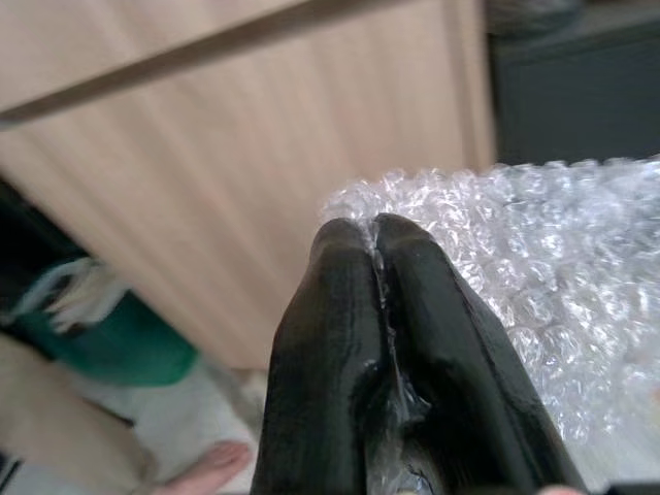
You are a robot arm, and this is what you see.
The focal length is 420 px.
How far does the camera sit from point (581, 237) in centimetres?
=> 11.4cm
How far does the camera sit from point (33, 128) in centimetres?
=> 46.3cm
How far does the camera sit from point (105, 54) in centimetres?
=> 37.0cm
